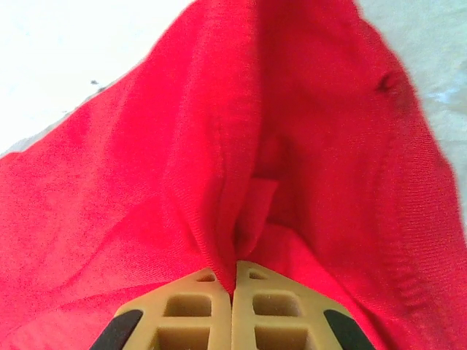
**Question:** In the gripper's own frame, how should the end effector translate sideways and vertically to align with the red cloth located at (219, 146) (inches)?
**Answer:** Shift 0.2 inches to the left and 1.6 inches up.

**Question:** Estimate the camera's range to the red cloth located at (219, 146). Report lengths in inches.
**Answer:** 3.5 inches from the camera.

